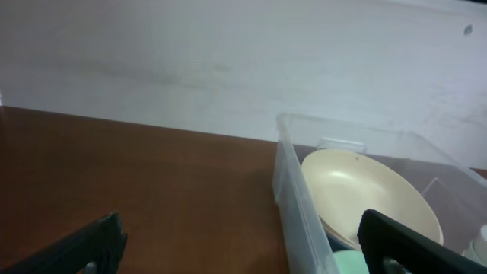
<question>Tell me the sideways offset of the container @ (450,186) relative to the end effector. I need it in centimetres. Use a full sentence.</question>
<answer>Measured left/right from the fingertips, the container sits 31.4 cm to the right.</answer>
<question>how far do I still have to push forward to be even with the container
I need it in centimetres. Use a full sentence.</question>
<answer>Moving straight along its axis, the tool tip reaches the level of the container after 23.1 cm.</answer>
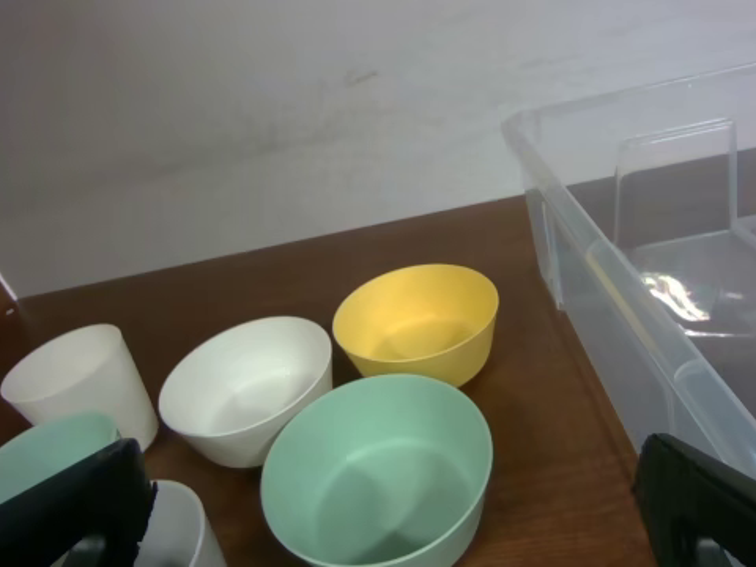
<question>Tell me the sideways offset of the container @ (714,178) relative to the end effector. I need it in centimetres. Use a full sentence.</question>
<answer>Measured left/right from the fingertips, the container @ (714,178) sits 26.9 cm to the right.</answer>
<question>how far do I still have to push forward to be even with the container @ (714,178)
I need it in centimetres. Use a full sentence.</question>
<answer>Moving straight along its axis, the tool tip reaches the level of the container @ (714,178) after 35.8 cm.</answer>
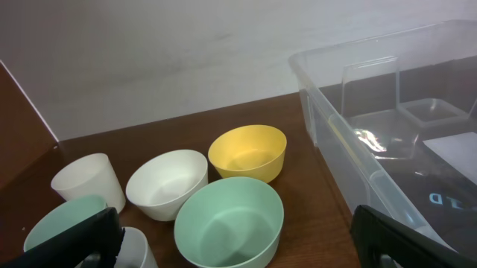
<question>Tell me the sideways offset of the round white cup @ (169,178) relative to the end effector. I need it in centimetres. Use a full sentence.</question>
<answer>Measured left/right from the fingertips, the round white cup @ (169,178) sits 11.3 cm to the left.</answer>
<question>how far do I still have to push forward to be even with the container @ (388,85)
I need it in centimetres. Use a full sentence.</question>
<answer>Moving straight along its axis, the tool tip reaches the level of the container @ (388,85) after 35.8 cm.</answer>
